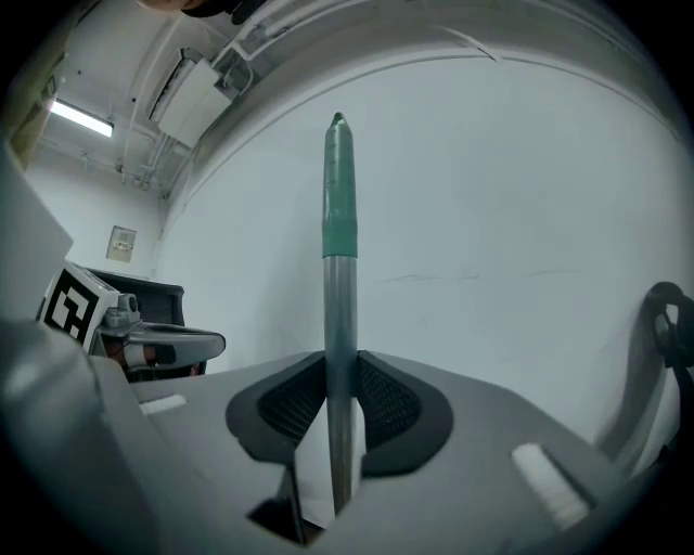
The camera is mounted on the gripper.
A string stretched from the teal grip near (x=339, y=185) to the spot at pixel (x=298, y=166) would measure 54 cm.
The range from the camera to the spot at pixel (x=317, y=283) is 40 cm.
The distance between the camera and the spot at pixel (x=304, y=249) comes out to 44 cm.
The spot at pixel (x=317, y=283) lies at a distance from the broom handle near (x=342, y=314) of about 32 cm.
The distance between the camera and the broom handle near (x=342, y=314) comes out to 9 cm.
